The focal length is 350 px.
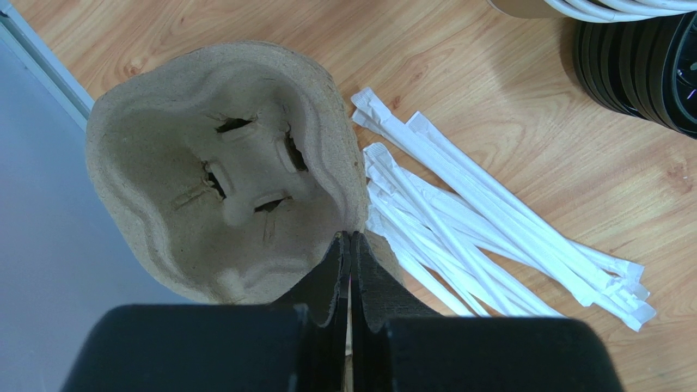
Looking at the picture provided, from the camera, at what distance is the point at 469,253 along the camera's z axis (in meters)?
0.27

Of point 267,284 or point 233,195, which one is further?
point 233,195

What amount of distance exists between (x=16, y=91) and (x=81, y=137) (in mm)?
49

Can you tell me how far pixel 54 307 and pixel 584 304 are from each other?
0.37 m

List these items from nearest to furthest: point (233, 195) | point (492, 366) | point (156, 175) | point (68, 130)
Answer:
1. point (492, 366)
2. point (156, 175)
3. point (233, 195)
4. point (68, 130)

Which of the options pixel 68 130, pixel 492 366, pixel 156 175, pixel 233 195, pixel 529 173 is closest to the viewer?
pixel 492 366

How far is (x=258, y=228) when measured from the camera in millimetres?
189

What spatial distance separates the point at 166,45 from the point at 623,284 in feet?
1.24

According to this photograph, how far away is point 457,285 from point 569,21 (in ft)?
0.64

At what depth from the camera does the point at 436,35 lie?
225mm

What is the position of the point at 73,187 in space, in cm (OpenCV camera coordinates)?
(-21.3, -0.9, 26.5)

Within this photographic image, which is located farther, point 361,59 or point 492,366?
point 361,59

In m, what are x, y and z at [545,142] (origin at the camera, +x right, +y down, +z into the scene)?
(0.134, -0.040, 0.246)

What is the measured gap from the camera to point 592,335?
0.03m

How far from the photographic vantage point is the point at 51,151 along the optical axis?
26.5 centimetres

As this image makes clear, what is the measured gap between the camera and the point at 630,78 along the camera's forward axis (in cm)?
17.2

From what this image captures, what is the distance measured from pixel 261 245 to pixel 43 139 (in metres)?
0.22

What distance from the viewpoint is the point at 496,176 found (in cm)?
25.5

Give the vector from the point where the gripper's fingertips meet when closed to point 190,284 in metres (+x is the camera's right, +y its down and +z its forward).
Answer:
(-0.072, 0.019, 0.008)

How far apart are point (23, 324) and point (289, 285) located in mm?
159

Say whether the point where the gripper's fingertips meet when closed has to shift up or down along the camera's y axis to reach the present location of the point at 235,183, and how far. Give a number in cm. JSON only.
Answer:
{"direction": "up", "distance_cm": 2.8}

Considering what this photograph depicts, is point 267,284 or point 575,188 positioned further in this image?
point 575,188

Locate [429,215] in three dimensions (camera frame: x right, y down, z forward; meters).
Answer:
(0.055, 0.011, 0.254)

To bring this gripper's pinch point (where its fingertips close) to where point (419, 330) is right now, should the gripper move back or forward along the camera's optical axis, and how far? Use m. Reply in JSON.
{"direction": "back", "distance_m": 0.117}

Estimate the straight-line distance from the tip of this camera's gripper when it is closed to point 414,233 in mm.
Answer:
118

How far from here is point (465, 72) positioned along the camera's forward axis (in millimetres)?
232

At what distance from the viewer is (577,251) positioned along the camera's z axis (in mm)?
266
